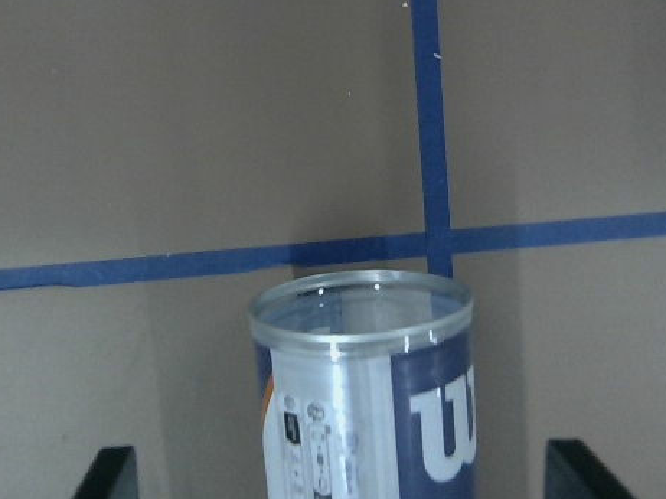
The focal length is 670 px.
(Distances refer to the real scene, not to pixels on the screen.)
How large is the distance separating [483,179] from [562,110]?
0.133ft

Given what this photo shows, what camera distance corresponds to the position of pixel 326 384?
0.203 metres

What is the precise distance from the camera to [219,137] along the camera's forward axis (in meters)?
0.256

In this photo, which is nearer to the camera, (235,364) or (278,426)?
(278,426)

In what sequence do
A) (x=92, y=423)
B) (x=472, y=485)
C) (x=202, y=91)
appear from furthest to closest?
(x=92, y=423)
(x=202, y=91)
(x=472, y=485)

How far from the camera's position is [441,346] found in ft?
0.669

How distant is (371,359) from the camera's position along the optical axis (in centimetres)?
19.8

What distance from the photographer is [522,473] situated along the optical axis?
293 mm

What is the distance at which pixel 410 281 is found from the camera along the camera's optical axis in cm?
26.5

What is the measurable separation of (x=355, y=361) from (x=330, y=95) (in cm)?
10.9

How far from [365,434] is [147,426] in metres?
0.112

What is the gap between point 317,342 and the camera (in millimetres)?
200

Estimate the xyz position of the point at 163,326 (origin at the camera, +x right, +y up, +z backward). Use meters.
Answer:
(-0.068, -0.031, -0.267)

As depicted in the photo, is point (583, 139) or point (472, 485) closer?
point (472, 485)

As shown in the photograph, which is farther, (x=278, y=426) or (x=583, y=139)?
(x=583, y=139)

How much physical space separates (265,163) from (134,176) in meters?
0.051

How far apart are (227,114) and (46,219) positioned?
3.23 inches

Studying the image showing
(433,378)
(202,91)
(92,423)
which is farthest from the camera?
(92,423)

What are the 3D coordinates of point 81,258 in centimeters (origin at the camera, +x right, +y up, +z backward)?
(-10.0, -0.4, -25.9)

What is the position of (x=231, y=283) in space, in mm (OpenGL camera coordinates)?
(-41, -14, -267)

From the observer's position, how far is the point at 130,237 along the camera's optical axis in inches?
10.22

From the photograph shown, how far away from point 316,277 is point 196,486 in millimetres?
102

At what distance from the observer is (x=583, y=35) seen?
26.1 centimetres
